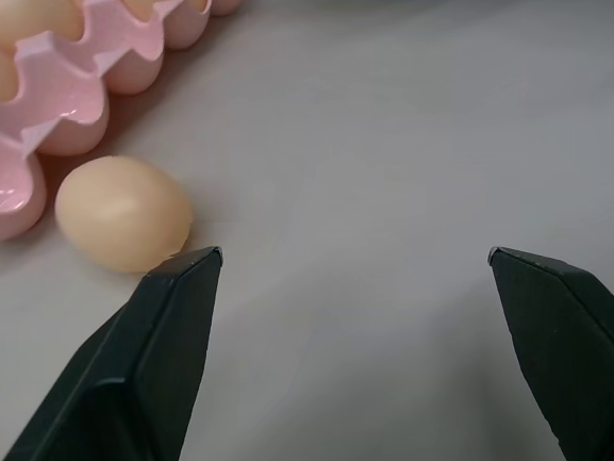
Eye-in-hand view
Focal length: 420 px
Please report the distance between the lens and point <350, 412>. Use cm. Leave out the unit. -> 10.9
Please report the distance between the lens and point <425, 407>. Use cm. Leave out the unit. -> 10.3
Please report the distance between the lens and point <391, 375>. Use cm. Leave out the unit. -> 11.3
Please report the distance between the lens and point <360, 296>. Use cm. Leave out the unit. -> 13.2
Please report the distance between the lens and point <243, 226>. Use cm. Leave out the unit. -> 16.0
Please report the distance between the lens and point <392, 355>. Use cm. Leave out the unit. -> 11.6
